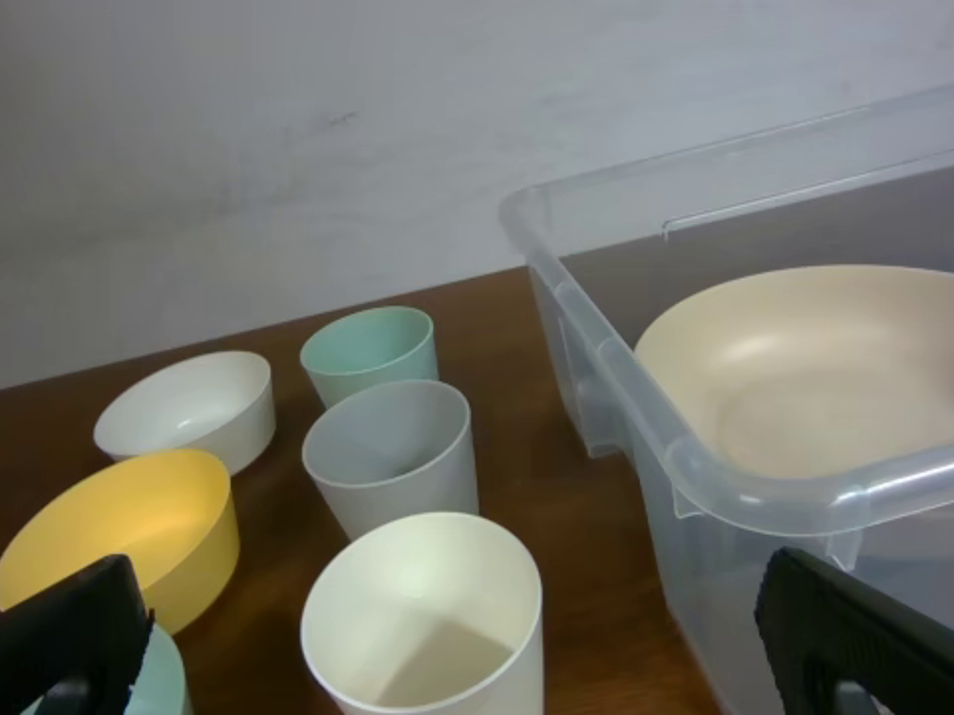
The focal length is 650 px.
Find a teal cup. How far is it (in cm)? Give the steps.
Pixel: (370, 348)
Edges: (307, 369), (431, 336)
Size in the image = √((431 − 307)² + (369 − 336)²) = 128 px
True size ≈ 7.5 cm
Distance from the camera = focal length × true size ÷ size in the image = 650 × 7.5 ÷ 128 = 38.1 cm
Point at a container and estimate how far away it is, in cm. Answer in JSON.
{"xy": [937, 179], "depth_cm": 39.3}
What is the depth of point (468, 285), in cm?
61.8
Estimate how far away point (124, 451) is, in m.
0.423
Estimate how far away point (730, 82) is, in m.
0.568
